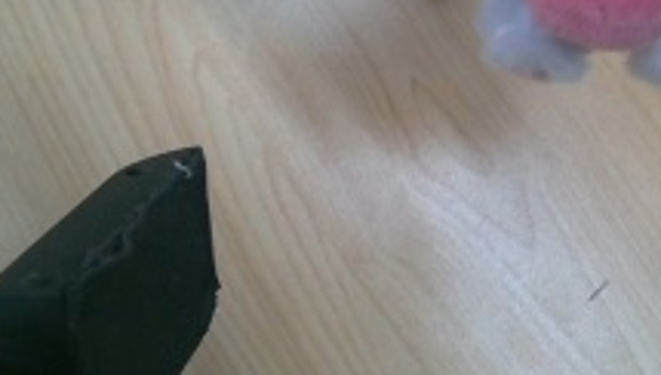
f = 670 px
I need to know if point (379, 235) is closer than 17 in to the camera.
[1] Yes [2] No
1
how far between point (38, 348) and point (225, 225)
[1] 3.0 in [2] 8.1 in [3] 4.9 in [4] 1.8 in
3
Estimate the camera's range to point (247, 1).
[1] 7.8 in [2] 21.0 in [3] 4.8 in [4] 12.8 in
1
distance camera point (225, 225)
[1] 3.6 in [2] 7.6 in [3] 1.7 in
2
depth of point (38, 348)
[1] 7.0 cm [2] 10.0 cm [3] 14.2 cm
1
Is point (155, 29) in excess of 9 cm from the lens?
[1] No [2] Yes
2
